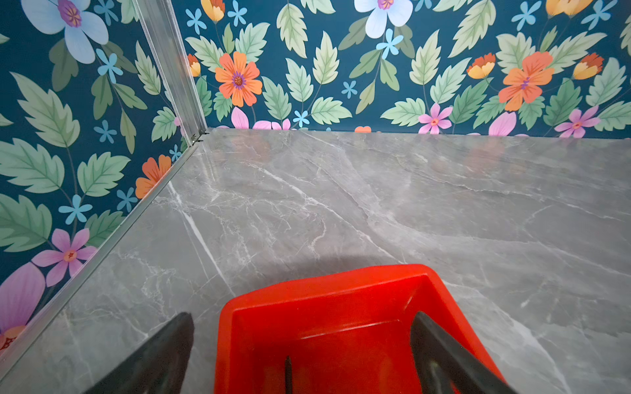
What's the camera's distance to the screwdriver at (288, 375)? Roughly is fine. 15 centimetres, roughly.
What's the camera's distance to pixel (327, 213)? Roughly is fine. 27 centimetres, roughly.
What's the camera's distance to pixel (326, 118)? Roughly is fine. 45 centimetres, roughly.
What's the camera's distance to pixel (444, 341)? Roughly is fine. 7 centimetres, roughly.
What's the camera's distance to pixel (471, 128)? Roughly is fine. 43 centimetres, roughly.
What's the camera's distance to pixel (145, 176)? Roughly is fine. 36 centimetres, roughly.
